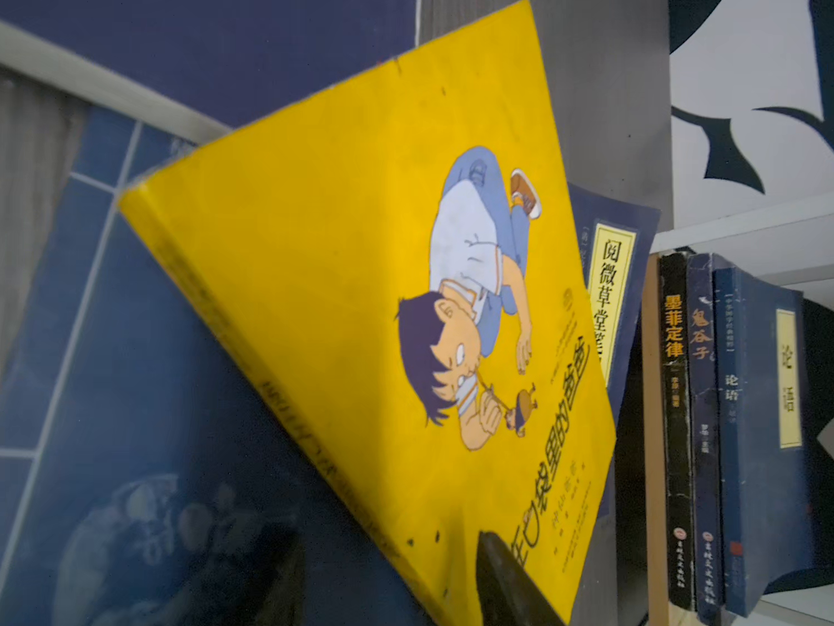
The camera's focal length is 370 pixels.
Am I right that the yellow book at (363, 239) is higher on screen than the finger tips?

Yes.

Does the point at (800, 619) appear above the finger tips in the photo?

No.

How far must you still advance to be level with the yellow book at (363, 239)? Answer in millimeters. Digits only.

27

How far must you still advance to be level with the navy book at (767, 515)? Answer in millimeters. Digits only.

101

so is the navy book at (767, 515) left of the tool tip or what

No.

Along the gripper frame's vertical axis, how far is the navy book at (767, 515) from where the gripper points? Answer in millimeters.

115 down

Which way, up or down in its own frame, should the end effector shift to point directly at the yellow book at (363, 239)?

up

